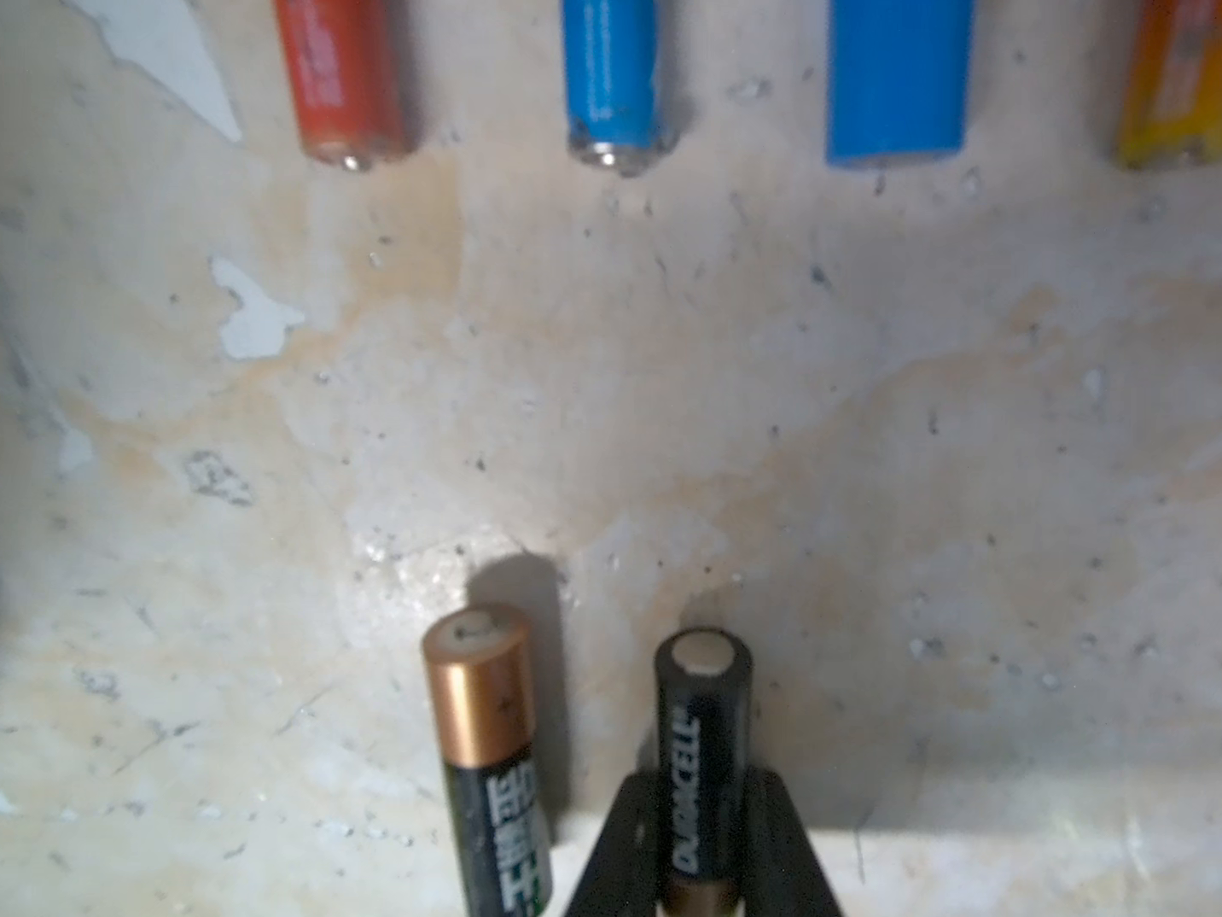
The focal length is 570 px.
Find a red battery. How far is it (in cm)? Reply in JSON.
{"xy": [346, 66], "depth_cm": 5.8}
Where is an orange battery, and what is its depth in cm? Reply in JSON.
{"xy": [1187, 66], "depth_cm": 5.6}
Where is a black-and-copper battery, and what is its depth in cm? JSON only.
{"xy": [491, 777], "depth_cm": 7.9}
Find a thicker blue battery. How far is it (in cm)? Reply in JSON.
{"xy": [899, 66], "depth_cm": 5.4}
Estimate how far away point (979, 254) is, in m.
0.069
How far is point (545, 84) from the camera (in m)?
0.065
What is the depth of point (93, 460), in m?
0.081
